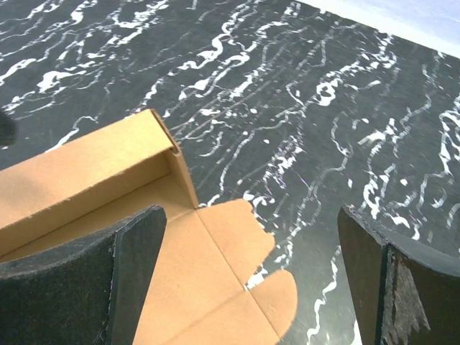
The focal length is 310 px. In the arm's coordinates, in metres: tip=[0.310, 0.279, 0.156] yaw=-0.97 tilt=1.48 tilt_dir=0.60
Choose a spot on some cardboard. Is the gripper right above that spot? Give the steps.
Cardboard: pixel (62, 194)
Going straight down, the gripper lands at: (251, 290)
Gap right in the picture ≈ -0.122 m
Gap up in the picture ≈ 0.035 m
Picture right, in the arm's axes = (cos(yaw), sin(yaw)) = (cos(-0.97), sin(-0.97)) = (0.565, -0.825)
Picture up, in the arm's axes = (-sin(yaw), cos(yaw)) = (0.825, 0.565)
Move = gap right * picture right + gap up * picture up = -0.122 * (0.565, -0.825) + 0.035 * (0.825, 0.565) = (-0.040, 0.120) m
New position = tip + move = (0.310, 0.279) + (-0.040, 0.120) = (0.270, 0.399) m
Distance to move = sqrt((-0.040)^2 + 0.120^2) = 0.126 m
Lined up (within 0.02 m)? 0.126 >= 0.02, so no
